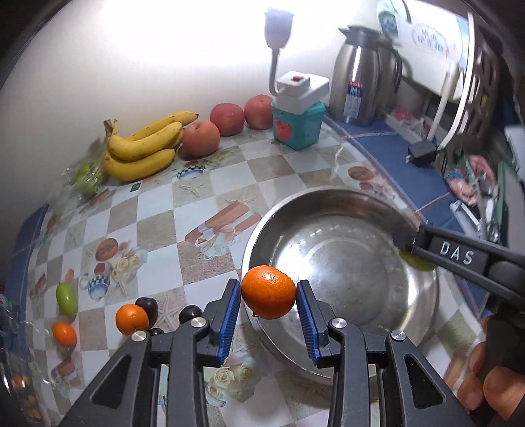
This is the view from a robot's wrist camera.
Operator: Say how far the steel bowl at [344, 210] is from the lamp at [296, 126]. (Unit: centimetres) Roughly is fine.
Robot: 17cm
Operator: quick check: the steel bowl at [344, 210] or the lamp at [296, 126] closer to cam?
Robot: the steel bowl
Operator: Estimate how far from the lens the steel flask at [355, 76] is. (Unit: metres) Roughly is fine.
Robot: 0.32m
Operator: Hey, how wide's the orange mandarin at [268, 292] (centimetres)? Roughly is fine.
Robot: 3cm
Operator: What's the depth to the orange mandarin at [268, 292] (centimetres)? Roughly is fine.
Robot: 11cm
